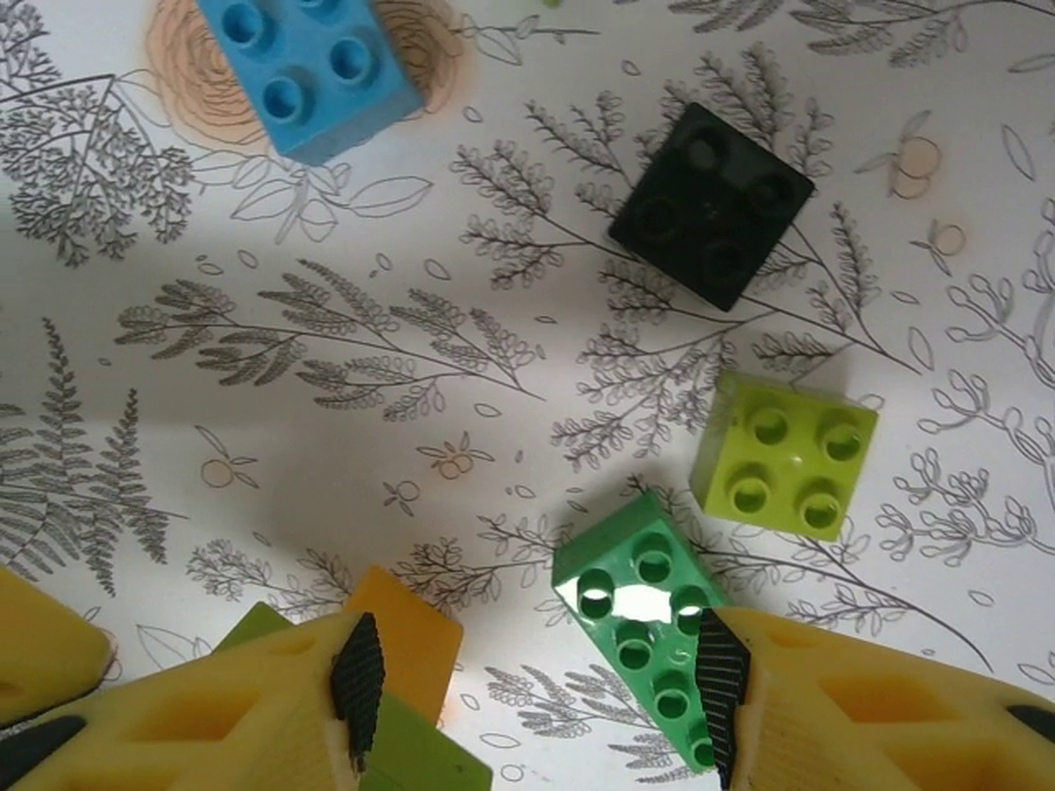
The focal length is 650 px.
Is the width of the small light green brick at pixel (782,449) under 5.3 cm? yep
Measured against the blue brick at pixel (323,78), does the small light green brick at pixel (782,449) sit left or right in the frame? right
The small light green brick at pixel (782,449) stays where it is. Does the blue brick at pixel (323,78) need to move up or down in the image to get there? down
